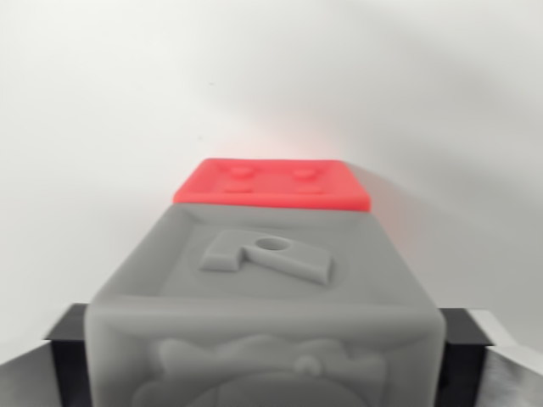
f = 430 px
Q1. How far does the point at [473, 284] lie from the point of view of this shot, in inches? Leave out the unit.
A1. 6.9

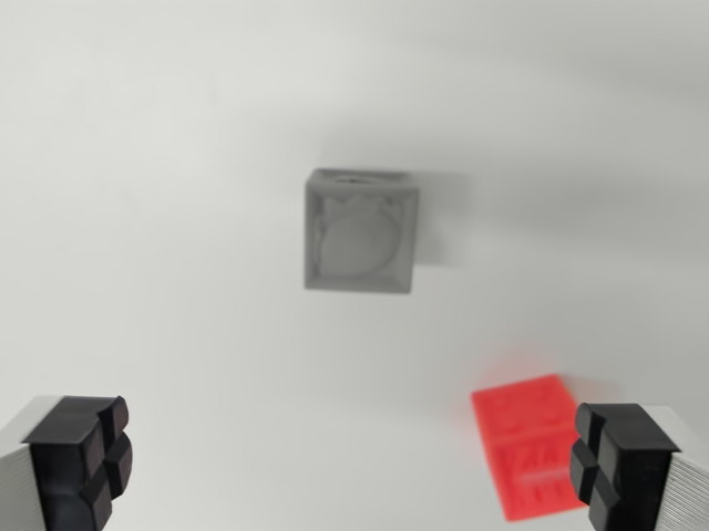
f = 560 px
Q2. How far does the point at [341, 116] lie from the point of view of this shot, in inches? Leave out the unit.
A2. 12.0

